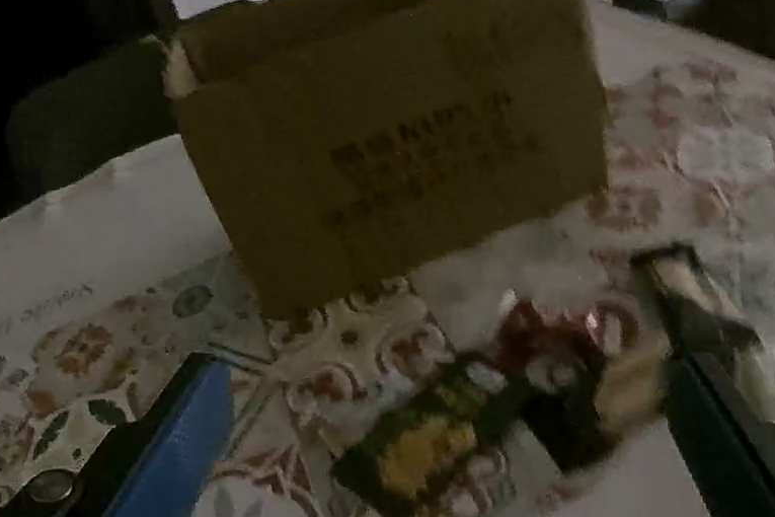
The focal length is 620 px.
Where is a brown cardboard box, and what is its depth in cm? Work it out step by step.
Pixel: (375, 119)
Edges: (204, 183), (591, 38)
Span in the image = √((591 − 204)² + (183 − 38)²) = 413 px
Real span ≈ 22.0 cm
Depth = focal length × real span ÷ span in the image = 620 × 22.0 ÷ 413 = 33.0 cm
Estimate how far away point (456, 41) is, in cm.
30.6
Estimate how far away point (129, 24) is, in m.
1.34
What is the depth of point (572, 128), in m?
0.36
